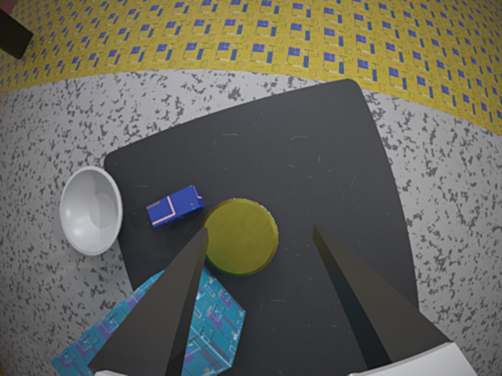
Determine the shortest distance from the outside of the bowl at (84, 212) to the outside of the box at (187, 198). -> 32 millimetres
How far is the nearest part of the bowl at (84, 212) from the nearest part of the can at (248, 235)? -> 102 millimetres
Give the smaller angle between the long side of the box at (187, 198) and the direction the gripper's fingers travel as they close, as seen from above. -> 22 deg
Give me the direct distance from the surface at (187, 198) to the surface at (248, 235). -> 80 millimetres
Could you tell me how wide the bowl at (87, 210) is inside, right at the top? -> 110 millimetres
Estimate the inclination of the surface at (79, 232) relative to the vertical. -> 44 deg
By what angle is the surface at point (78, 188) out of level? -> 48 deg
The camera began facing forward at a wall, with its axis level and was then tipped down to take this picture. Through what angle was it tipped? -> 83 deg
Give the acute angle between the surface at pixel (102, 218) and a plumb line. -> 90 deg
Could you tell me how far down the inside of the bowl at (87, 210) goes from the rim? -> 32 millimetres
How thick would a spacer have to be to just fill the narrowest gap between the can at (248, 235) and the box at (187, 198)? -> 13 millimetres
